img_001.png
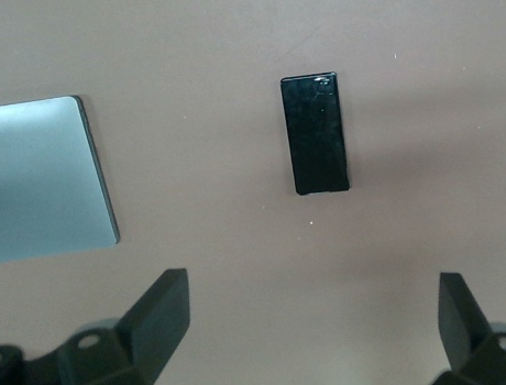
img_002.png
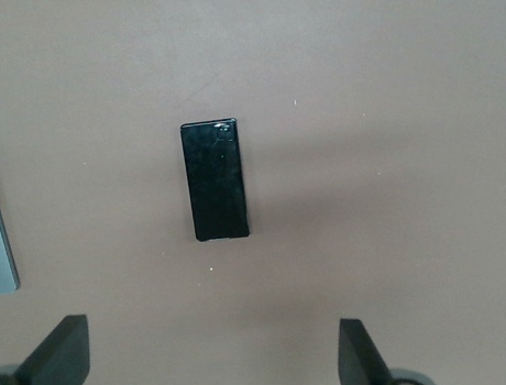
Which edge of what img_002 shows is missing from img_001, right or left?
right

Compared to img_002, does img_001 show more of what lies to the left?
yes

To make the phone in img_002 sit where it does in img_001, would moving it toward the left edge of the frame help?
no

